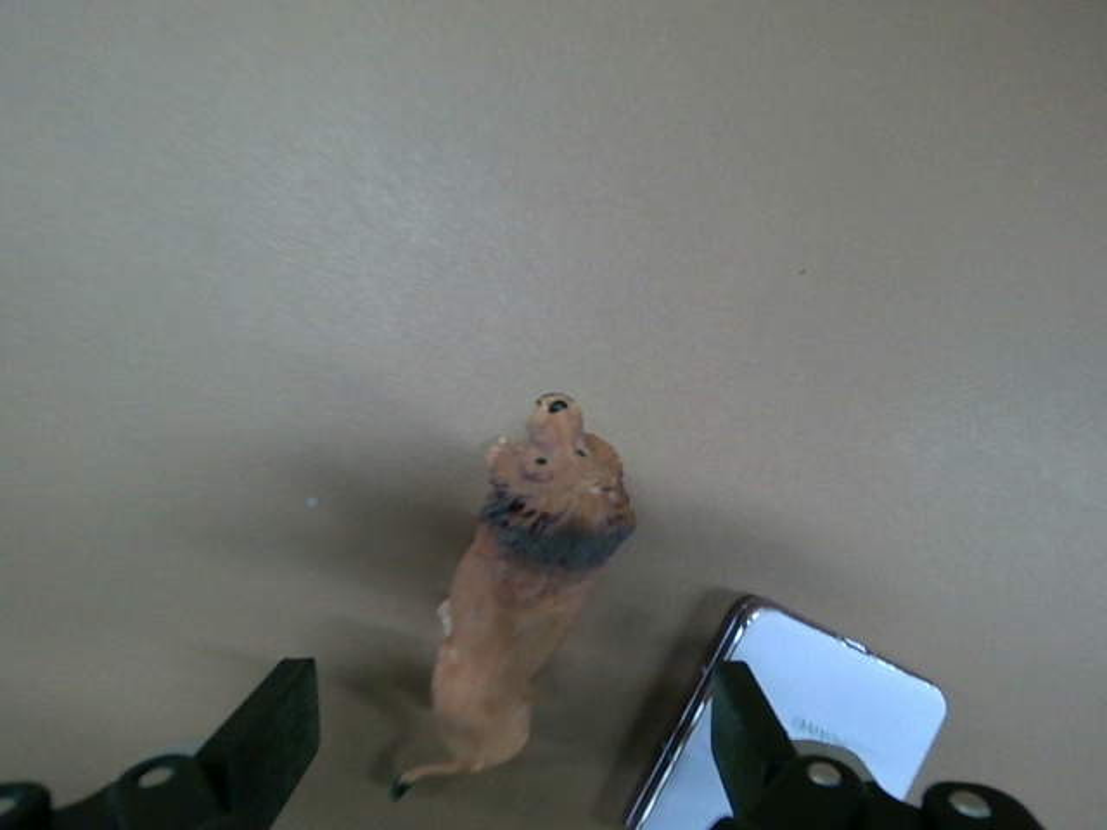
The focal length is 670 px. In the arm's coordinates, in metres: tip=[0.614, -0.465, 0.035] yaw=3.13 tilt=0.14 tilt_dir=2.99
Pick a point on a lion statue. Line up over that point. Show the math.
Lion statue: at (528, 597)
Where the gripper would land: (516, 675)
Error right in the picture ≈ 0.003 m
Error up in the picture ≈ 0.022 m
Picture right, in the arm's axes = (cos(yaw), sin(yaw)) = (cos(3.13), sin(3.13)) = (-1.000, 0.012)
Picture up, in the arm's axes = (-sin(yaw), cos(yaw)) = (-0.012, -1.000)
Move = error right × picture right + error up × picture up = 0.003 × (-1.000, 0.012) + 0.022 × (-0.012, -1.000) = (-0.003, -0.022) m
New position = tip + move = (0.614, -0.465) + (-0.003, -0.022) = (0.611, -0.487) m
Distance to move = √((-0.003)² + (-0.022)²) = 0.022 m
Lined up already (within 0.02 m)? 0.022 ≥ 0.02, so no
